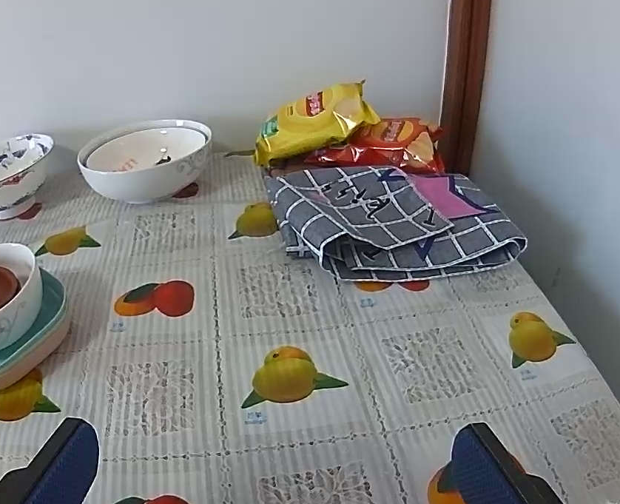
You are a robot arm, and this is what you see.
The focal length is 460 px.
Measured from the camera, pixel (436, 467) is 301 mm away.
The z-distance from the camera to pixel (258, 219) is 556 mm.
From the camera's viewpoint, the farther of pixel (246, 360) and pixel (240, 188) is pixel (240, 188).
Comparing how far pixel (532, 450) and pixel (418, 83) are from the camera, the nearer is pixel (532, 450).
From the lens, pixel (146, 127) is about 673 mm away.
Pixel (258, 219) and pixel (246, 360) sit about 220 mm from each other.
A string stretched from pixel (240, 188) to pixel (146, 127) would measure 198 mm.
